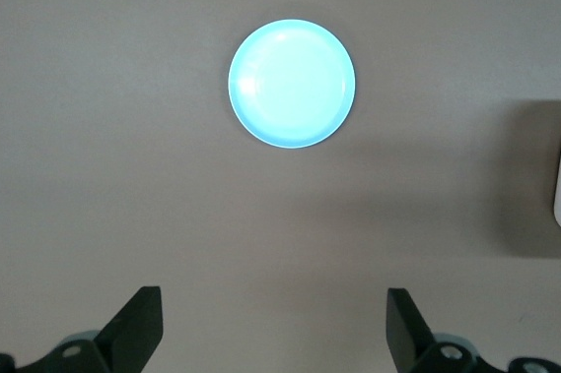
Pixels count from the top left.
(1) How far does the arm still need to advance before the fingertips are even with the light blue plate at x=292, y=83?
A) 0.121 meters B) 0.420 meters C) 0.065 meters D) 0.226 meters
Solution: B)
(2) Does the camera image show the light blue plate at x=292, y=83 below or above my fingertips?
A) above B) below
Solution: A)
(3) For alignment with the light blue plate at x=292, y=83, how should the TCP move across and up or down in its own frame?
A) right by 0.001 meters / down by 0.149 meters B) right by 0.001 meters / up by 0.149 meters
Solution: B)
